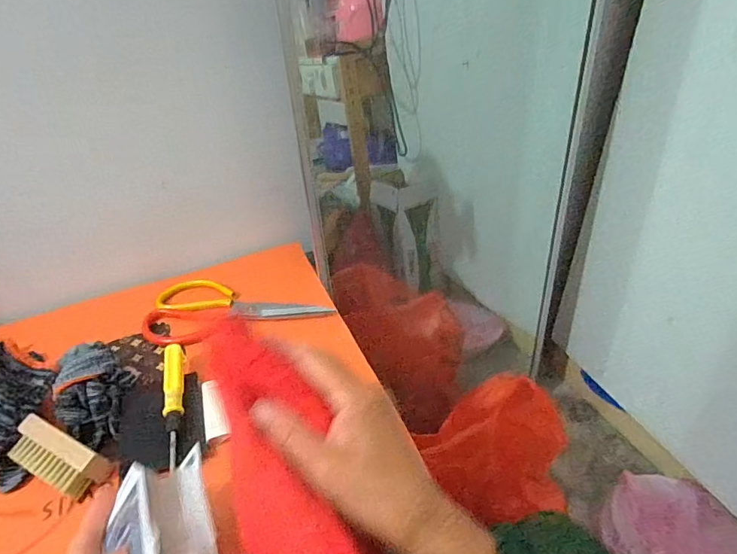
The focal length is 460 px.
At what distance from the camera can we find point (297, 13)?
1737mm

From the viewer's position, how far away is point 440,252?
1.32 m

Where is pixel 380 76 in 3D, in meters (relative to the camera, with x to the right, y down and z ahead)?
(0.029, -0.569, 1.360)

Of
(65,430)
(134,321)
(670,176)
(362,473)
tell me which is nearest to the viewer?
(362,473)

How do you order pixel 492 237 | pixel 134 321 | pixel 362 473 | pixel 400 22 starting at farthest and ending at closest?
pixel 400 22
pixel 492 237
pixel 134 321
pixel 362 473

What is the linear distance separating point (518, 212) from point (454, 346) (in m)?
0.33

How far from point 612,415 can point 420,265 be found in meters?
0.62

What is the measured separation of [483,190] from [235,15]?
0.74 metres

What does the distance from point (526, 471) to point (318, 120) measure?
1443mm

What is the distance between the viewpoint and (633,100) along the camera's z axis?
2.405 feet

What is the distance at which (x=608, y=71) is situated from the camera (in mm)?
754

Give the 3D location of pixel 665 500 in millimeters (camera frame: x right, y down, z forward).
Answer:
(486, 369, 779)

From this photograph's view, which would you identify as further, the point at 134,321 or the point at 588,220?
the point at 588,220

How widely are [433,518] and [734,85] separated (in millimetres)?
654

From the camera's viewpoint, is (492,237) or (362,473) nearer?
(362,473)

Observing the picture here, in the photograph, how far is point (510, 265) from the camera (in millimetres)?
1083

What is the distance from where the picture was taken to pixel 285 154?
57.9cm

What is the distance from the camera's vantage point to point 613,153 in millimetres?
793

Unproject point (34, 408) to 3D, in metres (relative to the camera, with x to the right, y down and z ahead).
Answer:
(-0.317, 0.124, 0.407)

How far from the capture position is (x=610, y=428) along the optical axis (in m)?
0.97

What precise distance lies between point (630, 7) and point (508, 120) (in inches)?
11.36

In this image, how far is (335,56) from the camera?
1.39m
